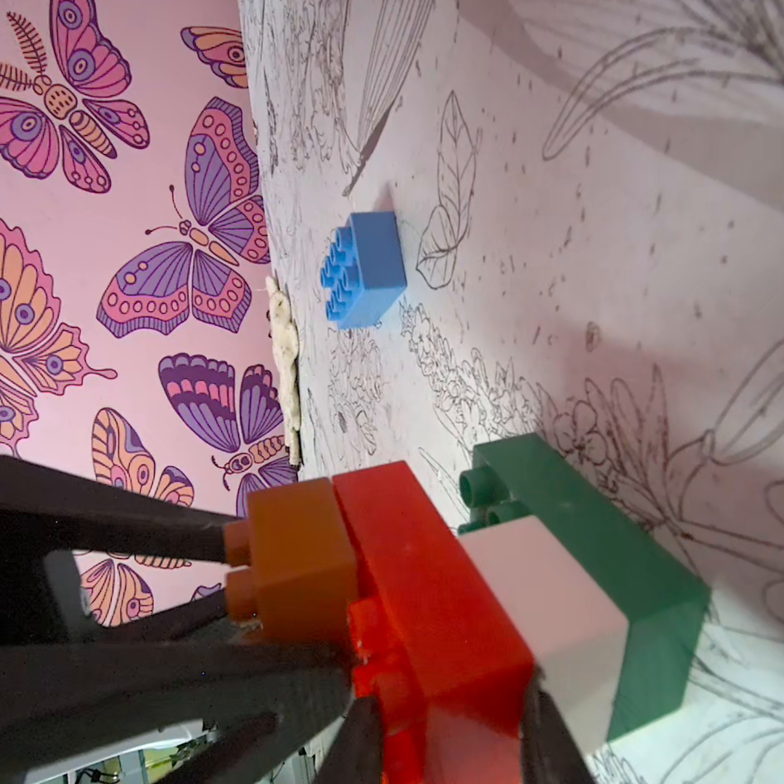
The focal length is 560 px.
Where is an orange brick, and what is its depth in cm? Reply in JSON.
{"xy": [304, 565], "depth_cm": 10.8}
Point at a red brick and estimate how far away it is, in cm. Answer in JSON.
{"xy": [430, 602], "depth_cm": 10.0}
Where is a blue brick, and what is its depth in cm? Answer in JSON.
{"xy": [365, 265], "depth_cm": 23.0}
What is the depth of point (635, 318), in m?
0.113
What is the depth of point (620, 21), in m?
0.104
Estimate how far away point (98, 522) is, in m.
0.124
